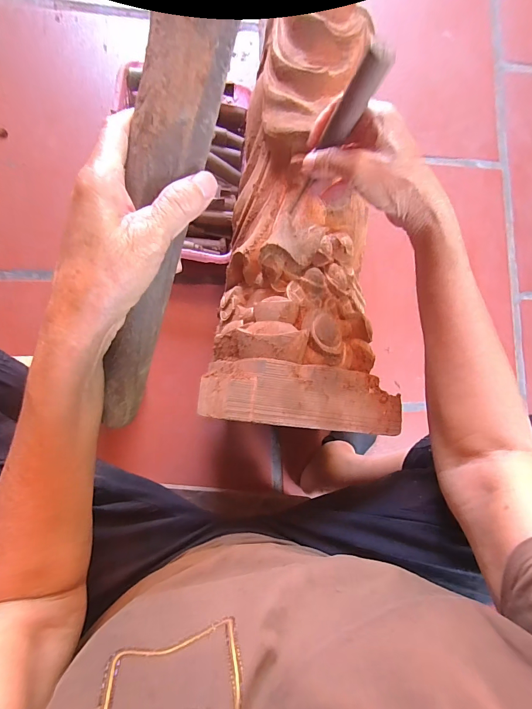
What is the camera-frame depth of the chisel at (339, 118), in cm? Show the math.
Edges: (387, 45), (290, 215)
Actual size across the view: about 18.1 cm
Size in the image = sqrt((387 - 290)^2 + (215 - 45)^2) = 196 px
Focal length: about 350 px
Depth = focal length * actual size / size in the image = 350 * 18.1 / 196 = 32.3 cm
